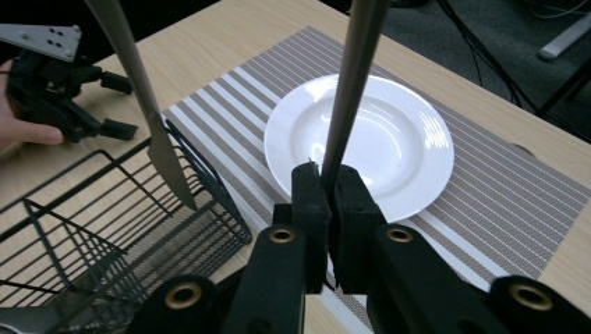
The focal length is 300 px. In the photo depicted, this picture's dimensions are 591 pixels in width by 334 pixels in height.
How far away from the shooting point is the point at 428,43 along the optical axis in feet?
4.72

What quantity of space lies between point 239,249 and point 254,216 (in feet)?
0.13

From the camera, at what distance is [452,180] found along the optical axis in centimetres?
35.0

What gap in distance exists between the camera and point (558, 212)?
1.067ft

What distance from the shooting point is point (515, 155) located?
1.200 feet

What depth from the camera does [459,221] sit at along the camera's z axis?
0.32 meters

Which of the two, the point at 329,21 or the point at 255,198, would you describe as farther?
the point at 329,21

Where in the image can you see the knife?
(149, 117)

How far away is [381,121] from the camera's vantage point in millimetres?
384

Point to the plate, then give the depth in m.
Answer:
(377, 139), 0.374 m

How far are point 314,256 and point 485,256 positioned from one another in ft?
0.99

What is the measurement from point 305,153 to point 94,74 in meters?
0.30

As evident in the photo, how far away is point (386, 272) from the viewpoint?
0.208 ft

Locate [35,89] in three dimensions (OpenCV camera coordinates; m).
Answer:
(-0.280, -0.083, 0.325)

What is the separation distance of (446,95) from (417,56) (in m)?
0.09

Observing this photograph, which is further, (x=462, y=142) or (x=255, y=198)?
(x=462, y=142)

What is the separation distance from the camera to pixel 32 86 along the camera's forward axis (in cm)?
32.3

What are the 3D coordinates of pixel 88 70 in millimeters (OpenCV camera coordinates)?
(-270, -126, 393)

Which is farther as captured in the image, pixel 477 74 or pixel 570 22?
pixel 570 22
